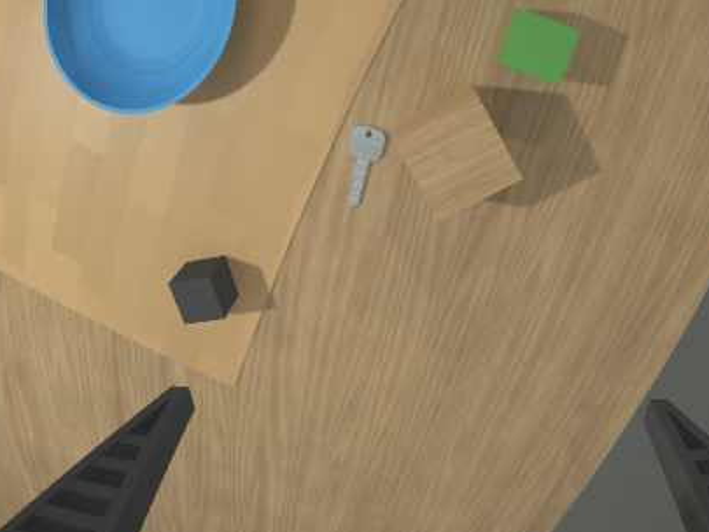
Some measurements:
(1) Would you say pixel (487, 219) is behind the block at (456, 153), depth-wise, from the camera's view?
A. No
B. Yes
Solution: B.
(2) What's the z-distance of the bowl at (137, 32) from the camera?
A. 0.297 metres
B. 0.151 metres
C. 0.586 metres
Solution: A.
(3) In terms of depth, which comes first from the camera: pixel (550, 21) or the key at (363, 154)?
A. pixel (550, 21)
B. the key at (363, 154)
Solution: A.
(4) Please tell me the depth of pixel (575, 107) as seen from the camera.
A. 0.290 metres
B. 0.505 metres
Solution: A.
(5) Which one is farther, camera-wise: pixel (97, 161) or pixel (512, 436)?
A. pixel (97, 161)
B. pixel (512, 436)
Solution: B.
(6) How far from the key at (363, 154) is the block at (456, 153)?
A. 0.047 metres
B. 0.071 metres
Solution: B.
